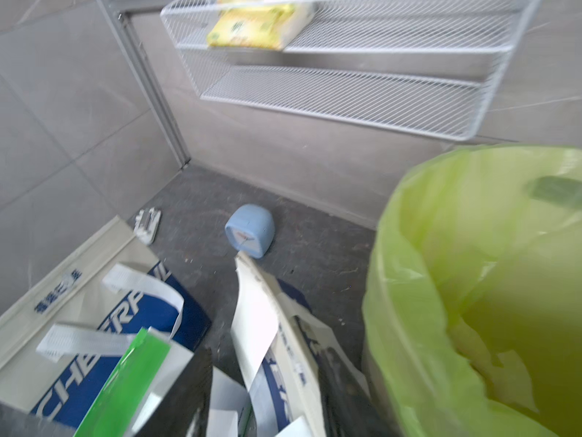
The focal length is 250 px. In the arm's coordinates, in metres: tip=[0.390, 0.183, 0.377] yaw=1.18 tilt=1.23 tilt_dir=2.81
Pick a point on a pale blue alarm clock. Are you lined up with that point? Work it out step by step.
Pale blue alarm clock: at (250, 223)
Going straight down, the gripper lands at: (293, 412)
Offset right in the image ≈ -0.080 m
Offset up in the image ≈ 0.308 m
Image right, in the arm's axes = (cos(yaw), sin(yaw)) = (cos(1.18), sin(1.18)) = (0.381, 0.925)
Image up, in the arm's axes = (-sin(yaw), cos(yaw)) = (-0.925, 0.381)
Move = offset right · image right + offset up · image up = -0.080 · (0.381, 0.925) + 0.308 · (-0.925, 0.381) = (-0.315, 0.043) m
Goal = tip + move = (0.390, 0.183) + (-0.315, 0.043) = (0.075, 0.226) m
Length of the move = √((-0.315)² + 0.043²) = 0.318 m
Lined up (within 0.02 m)? 0.318 ≥ 0.02, so no
